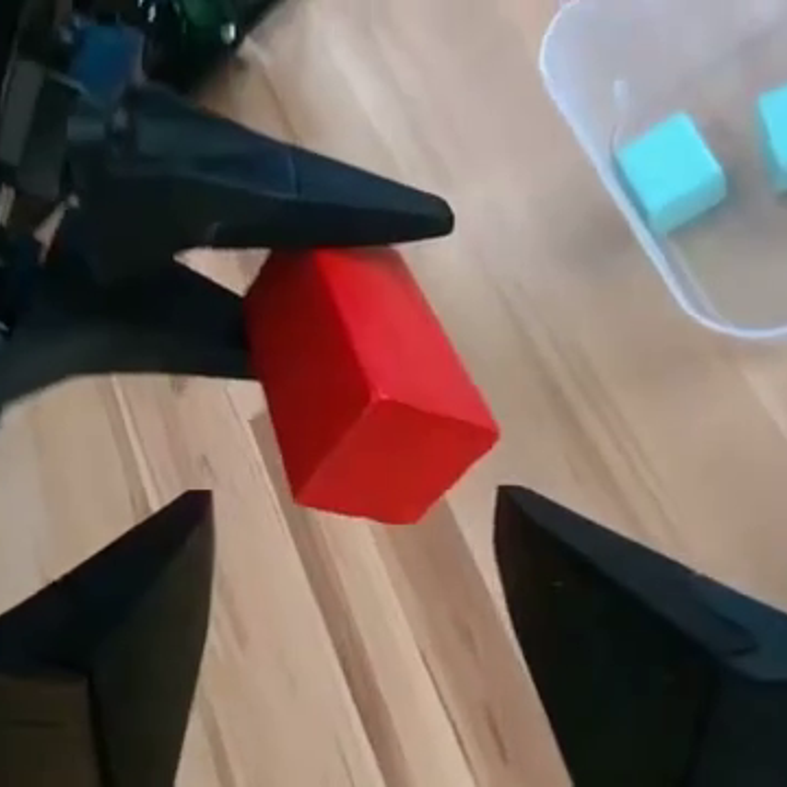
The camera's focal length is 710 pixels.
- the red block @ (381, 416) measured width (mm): 36
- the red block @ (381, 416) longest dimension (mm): 56
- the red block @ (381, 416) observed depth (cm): 11
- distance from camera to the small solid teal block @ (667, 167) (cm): 26
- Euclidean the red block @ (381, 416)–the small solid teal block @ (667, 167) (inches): 8
